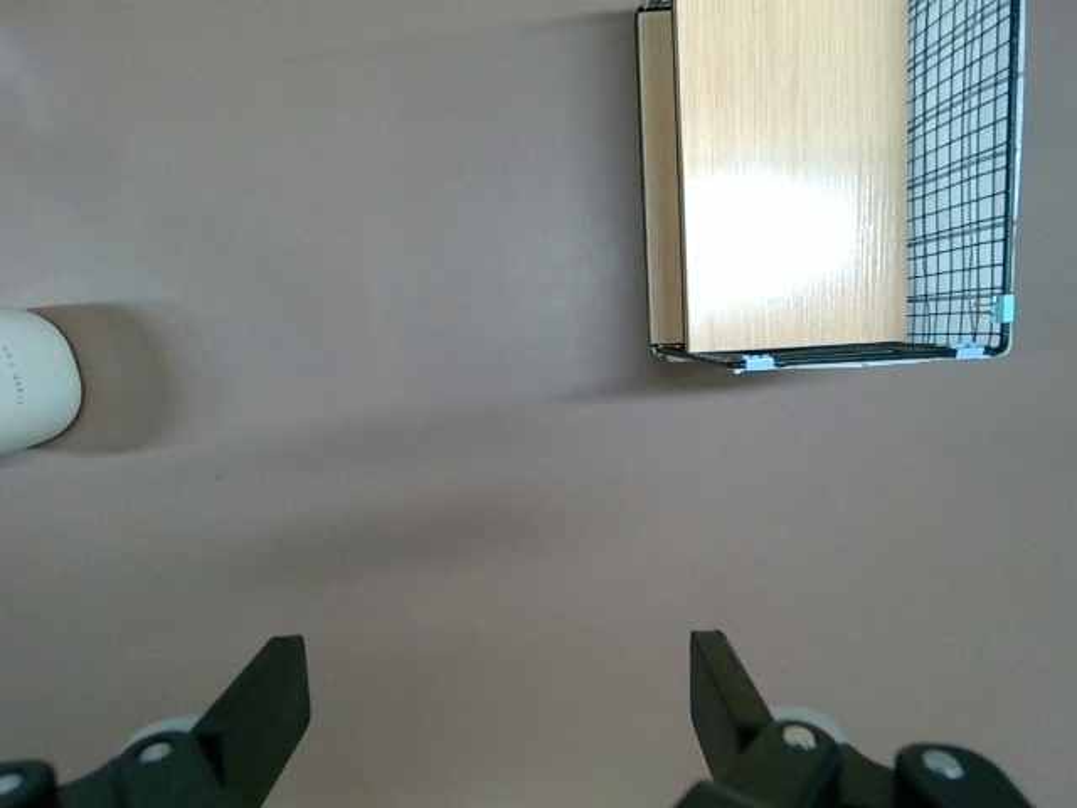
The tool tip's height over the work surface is 459 mm.
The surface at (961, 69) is 190 mm above the work surface.
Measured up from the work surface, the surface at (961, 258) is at 201 mm.
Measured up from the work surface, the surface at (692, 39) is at 156 mm.
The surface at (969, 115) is 200 mm above the work surface.
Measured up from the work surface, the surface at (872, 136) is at 151 mm.
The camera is 605 mm above the work surface.
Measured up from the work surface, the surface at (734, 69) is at 155 mm.
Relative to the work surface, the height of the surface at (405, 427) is 0 mm.
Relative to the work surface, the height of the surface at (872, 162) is 152 mm.
